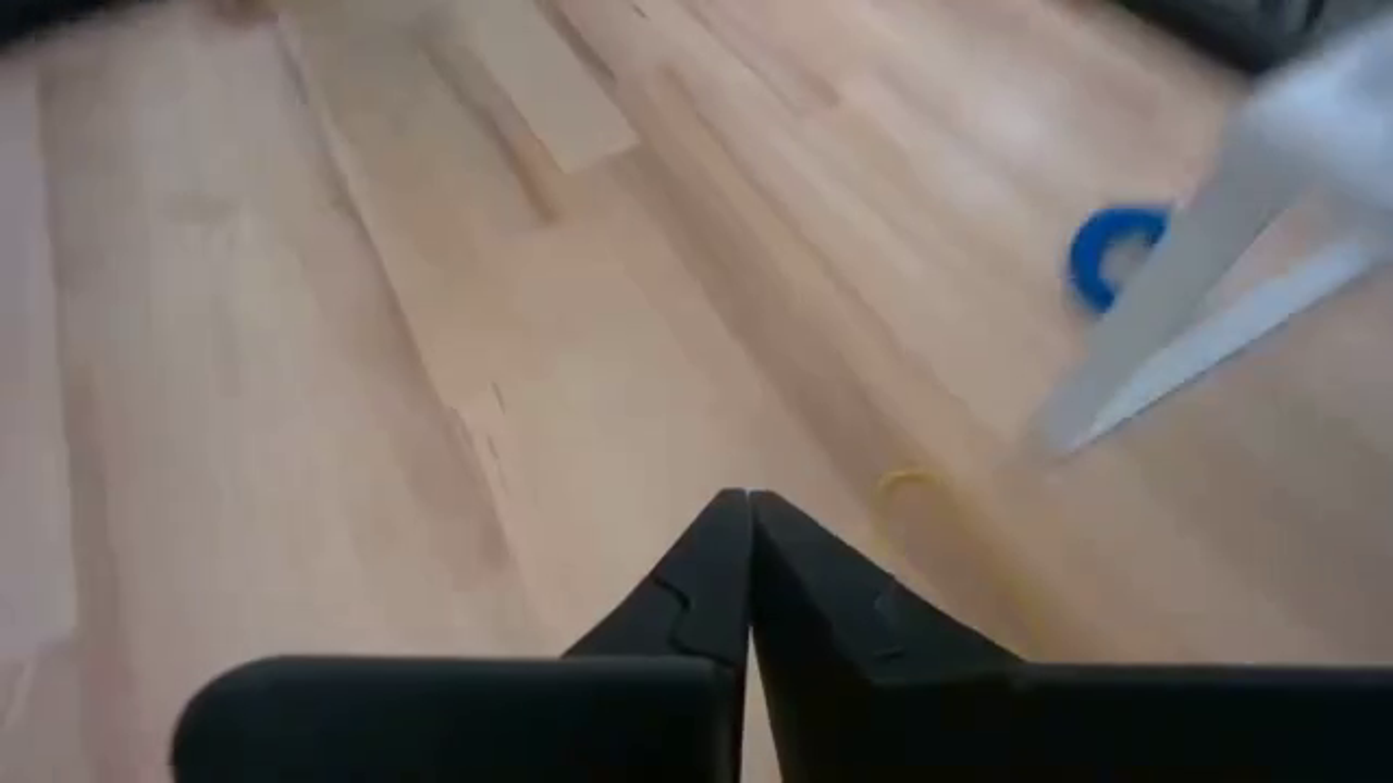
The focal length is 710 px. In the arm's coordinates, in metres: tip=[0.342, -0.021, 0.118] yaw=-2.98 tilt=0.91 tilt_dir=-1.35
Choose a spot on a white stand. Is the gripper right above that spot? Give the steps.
White stand: pixel (1309, 140)
Going straight down, the gripper lands at: (758, 667)
Gap right in the picture ≈ 0.100 m
Gap up in the picture ≈ 0.061 m
Picture right, in the arm's axes = (cos(yaw), sin(yaw)) = (cos(-2.98), sin(-2.98)) = (-0.987, -0.161)
Picture up, in the arm's axes = (-sin(yaw), cos(yaw)) = (0.161, -0.987)
Move = gap right * picture right + gap up * picture up = 0.100 * (-0.987, -0.161) + 0.061 * (0.161, -0.987) = (-0.089, -0.076) m
New position = tip + move = (0.342, -0.021) + (-0.089, -0.076) = (0.253, -0.097) m
Distance to move = sqrt((-0.089)^2 + (-0.076)^2) = 0.117 m
Lined up (within 0.02 m)? 0.117 >= 0.02, so no
